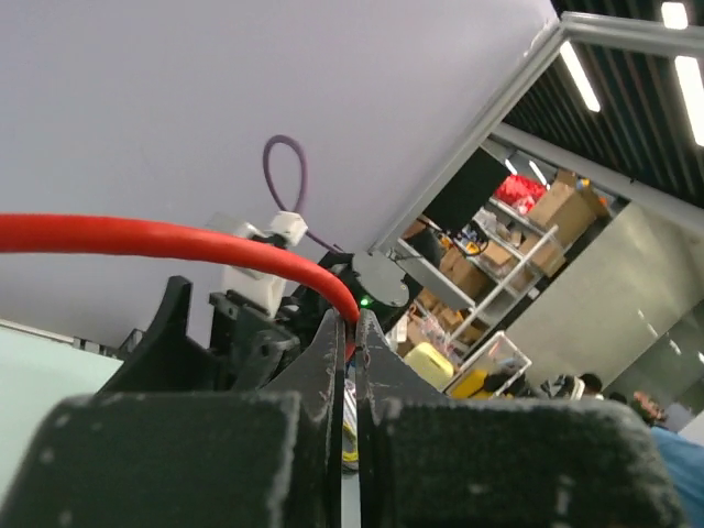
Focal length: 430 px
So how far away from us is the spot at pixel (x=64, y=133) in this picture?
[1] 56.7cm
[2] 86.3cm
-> 1
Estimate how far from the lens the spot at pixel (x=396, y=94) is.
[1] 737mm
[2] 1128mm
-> 1
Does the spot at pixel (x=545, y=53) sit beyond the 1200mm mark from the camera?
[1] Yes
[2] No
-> 2
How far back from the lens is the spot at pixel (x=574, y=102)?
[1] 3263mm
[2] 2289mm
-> 1
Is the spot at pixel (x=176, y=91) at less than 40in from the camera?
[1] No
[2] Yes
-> 2
